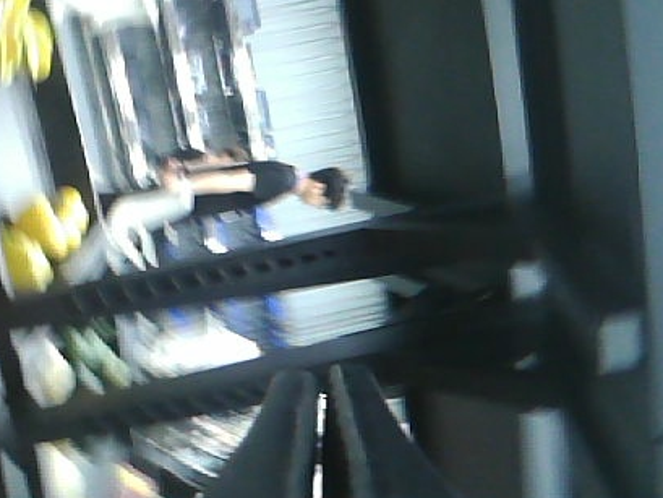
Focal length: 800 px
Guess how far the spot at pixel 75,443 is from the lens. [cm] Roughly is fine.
About 81 cm.
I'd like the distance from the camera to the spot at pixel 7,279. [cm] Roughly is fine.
About 85 cm.
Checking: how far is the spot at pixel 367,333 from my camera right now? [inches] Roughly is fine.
About 33 in.
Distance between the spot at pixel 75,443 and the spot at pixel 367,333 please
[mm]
About 314 mm.
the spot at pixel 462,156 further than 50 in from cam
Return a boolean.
False
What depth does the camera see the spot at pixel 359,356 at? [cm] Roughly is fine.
About 82 cm.
